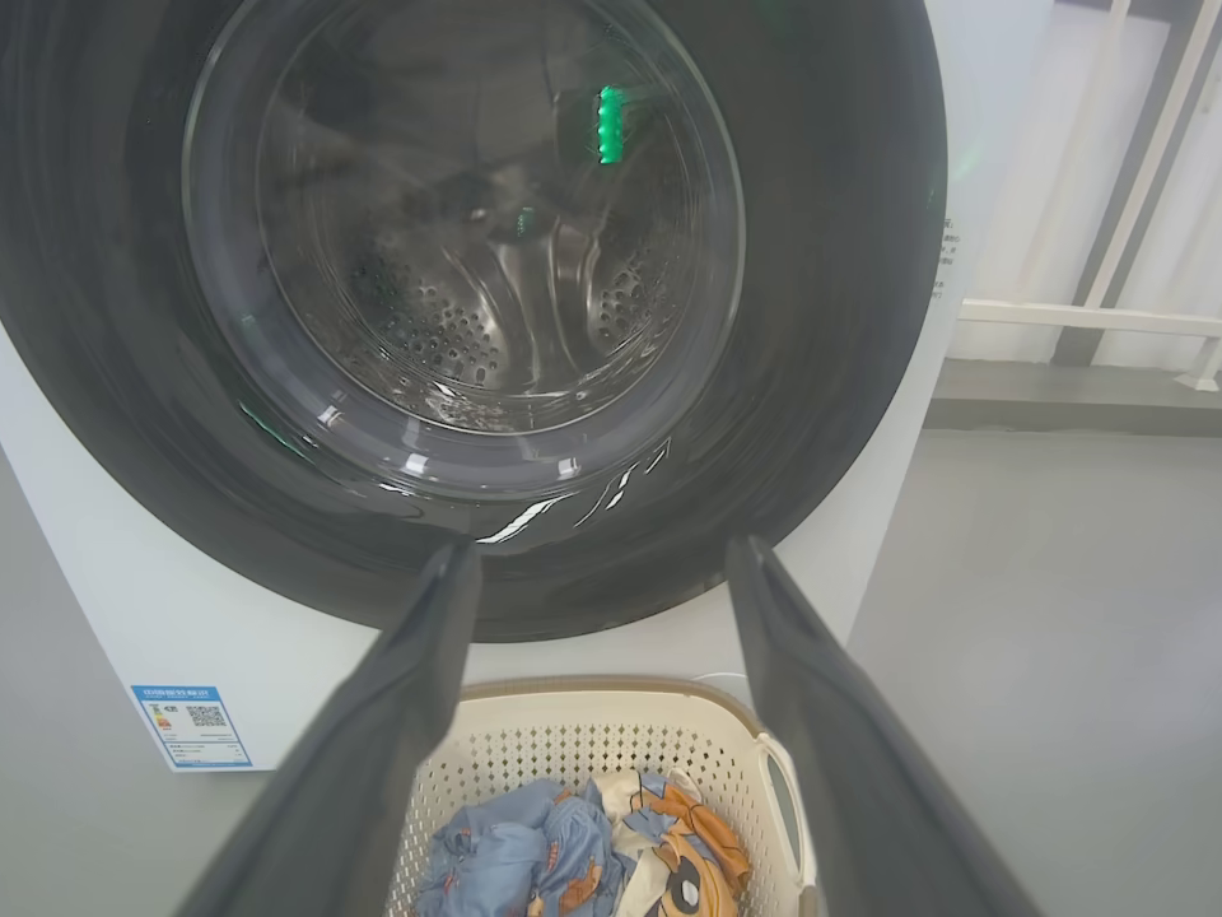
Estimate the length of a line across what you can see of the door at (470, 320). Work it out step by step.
Actual size ~ 48.1 cm
Edge pixels: (1, 320), (922, 320)
Size in pixels = 922 - 1 = 921 px
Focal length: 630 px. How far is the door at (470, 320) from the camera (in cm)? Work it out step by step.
Depth = focal length * actual size / size in pixels = 630 * 48.1 / 921 = 32.9 cm
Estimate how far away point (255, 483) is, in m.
0.376
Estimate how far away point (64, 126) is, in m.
0.274
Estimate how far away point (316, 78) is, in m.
0.307
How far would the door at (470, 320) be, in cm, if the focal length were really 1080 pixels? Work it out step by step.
Depth = focal length * actual size / size in pixels = 1080 * 48.1 / 921 = 56.4 cm
